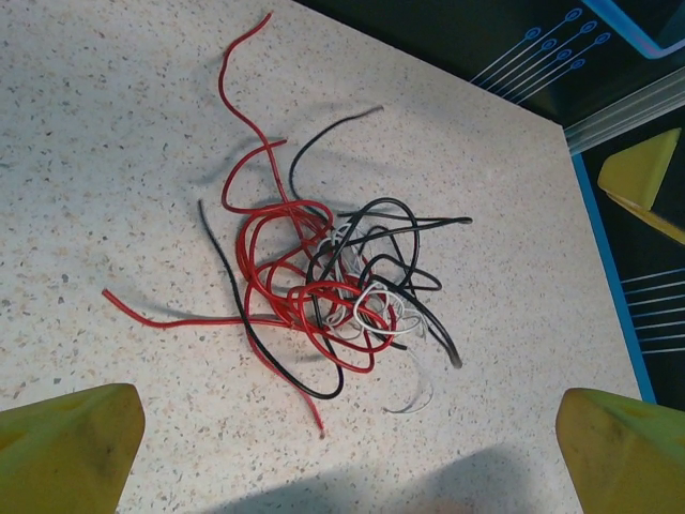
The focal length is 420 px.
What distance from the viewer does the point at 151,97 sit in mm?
275

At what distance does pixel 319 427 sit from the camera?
278 millimetres

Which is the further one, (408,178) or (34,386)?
(408,178)

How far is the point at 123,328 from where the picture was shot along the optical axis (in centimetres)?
22.7

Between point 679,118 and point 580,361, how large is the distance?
403mm

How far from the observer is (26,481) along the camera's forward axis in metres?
0.063

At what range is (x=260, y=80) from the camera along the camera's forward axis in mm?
334

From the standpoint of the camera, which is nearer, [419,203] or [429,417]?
[429,417]

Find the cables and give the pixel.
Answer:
[331, 284]

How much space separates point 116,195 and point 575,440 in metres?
0.253

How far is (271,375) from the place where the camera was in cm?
26.9

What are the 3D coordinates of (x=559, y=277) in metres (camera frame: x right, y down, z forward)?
(0.277, 0.027, 0.528)

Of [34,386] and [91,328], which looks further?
[91,328]

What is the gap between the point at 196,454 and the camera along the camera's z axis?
23.0 centimetres

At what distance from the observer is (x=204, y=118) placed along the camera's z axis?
0.966 feet

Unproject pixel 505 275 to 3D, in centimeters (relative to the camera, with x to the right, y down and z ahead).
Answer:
(18.0, 2.1, 45.9)

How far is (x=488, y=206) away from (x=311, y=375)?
0.303 meters

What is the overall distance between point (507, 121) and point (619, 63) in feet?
0.543
